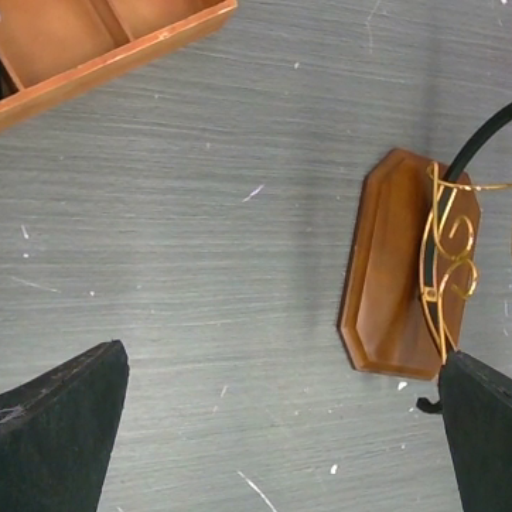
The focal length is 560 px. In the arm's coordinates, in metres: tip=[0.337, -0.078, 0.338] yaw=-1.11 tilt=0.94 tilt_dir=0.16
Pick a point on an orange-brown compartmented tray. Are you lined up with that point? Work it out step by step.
Orange-brown compartmented tray: at (68, 21)
Going straight down, the gripper lands at: (132, 310)
Offset right in the image ≈ -0.052 m
Offset up in the image ≈ 0.220 m
Image right, in the arm's axes = (cos(yaw), sin(yaw)) = (cos(-1.11), sin(-1.11)) = (0.445, -0.896)
Image up, in the arm's axes = (-sin(yaw), cos(yaw)) = (0.896, 0.445)
Move = offset right × image right + offset up × image up = -0.052 × (0.445, -0.896) + 0.220 × (0.896, 0.445) = (0.174, 0.144) m
Target = tip + move = (0.337, -0.078) + (0.174, 0.144) = (0.511, 0.066) m
Length of the move = √(0.174² + 0.144²) = 0.226 m
Lined up (within 0.02 m)? 0.226 ≥ 0.02, so no
